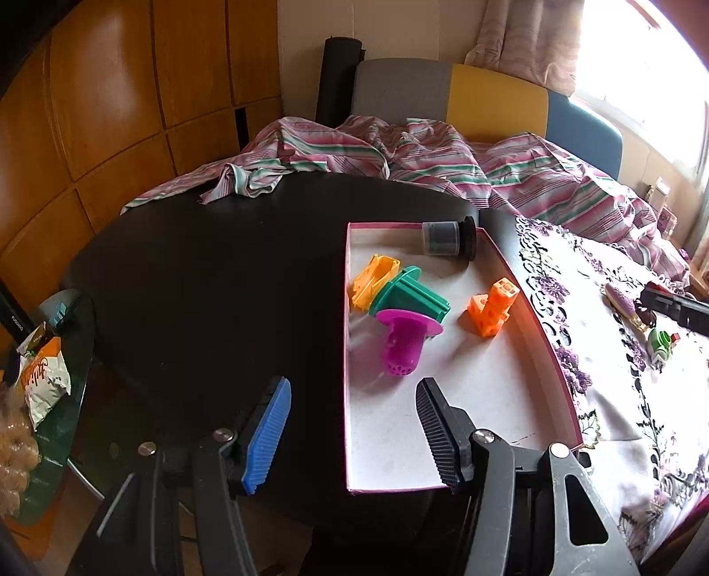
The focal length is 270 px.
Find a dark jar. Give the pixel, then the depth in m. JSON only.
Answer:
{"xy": [448, 238], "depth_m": 0.309}

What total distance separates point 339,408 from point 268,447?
0.454 feet

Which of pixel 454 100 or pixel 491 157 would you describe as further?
pixel 454 100

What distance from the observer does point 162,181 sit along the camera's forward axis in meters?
0.73

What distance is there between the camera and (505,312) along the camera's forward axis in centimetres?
22.8

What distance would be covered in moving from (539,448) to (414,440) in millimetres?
115

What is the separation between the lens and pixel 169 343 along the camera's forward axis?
0.841 ft

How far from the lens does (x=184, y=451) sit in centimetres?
6.7

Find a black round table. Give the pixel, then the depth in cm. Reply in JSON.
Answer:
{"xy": [200, 275], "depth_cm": 33.2}

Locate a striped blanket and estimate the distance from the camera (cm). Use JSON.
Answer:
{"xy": [421, 160], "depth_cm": 63.1}

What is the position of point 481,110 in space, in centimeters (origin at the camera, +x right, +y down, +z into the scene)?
(46.7, -72.3, 70.6)

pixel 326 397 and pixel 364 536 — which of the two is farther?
pixel 326 397

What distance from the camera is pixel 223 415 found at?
8.14 inches

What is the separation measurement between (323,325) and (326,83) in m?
1.19

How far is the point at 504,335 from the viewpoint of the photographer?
0.25 meters

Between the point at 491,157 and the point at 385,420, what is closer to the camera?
the point at 385,420

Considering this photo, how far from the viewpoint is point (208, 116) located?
0.78 m

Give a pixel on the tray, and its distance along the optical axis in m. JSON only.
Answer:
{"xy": [458, 391], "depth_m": 0.215}

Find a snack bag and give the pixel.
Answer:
(42, 377)

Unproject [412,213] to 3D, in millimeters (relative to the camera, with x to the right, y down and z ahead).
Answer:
(103, -164, 437)

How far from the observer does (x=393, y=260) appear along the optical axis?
300mm

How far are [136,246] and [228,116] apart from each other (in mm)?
863
